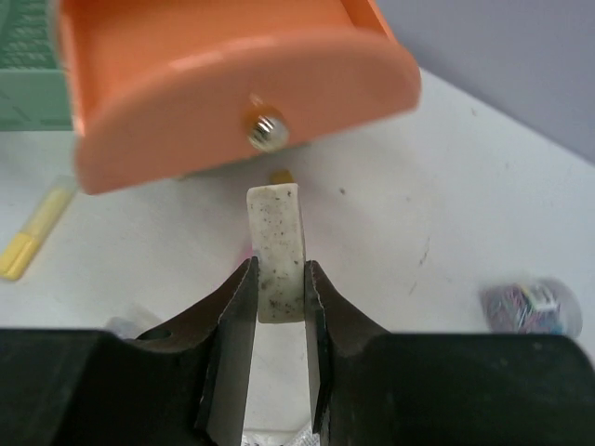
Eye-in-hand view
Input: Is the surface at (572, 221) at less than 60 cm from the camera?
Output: yes
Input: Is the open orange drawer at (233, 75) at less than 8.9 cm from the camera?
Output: no
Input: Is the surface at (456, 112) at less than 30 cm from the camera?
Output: no
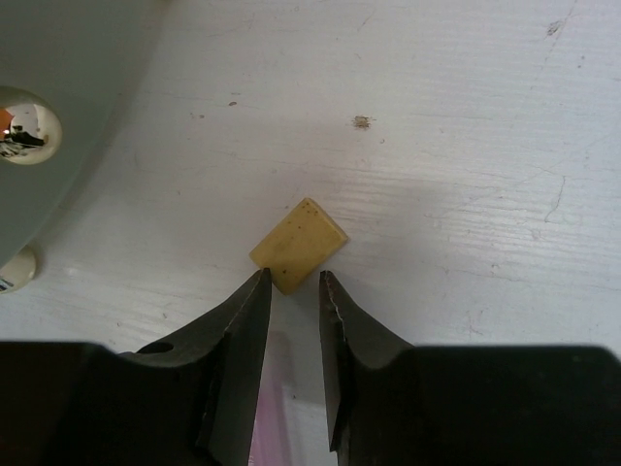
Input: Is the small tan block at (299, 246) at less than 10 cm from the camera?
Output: no
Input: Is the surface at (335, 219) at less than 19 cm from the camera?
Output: yes
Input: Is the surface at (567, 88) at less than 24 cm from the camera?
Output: yes
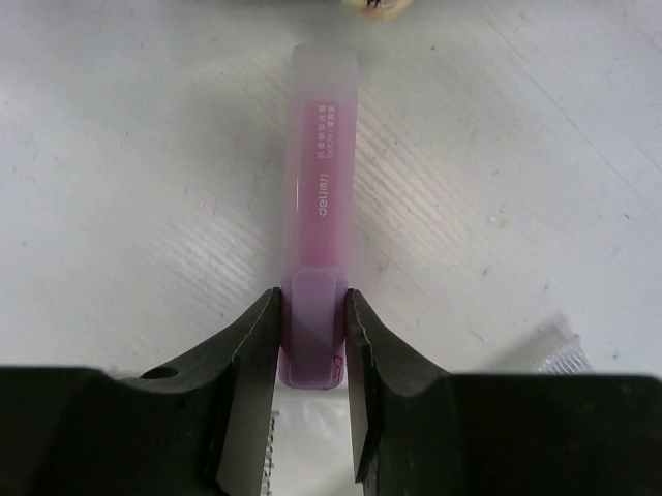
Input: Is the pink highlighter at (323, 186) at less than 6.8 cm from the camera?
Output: no
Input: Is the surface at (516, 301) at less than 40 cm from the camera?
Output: yes
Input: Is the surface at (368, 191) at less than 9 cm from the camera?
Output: no
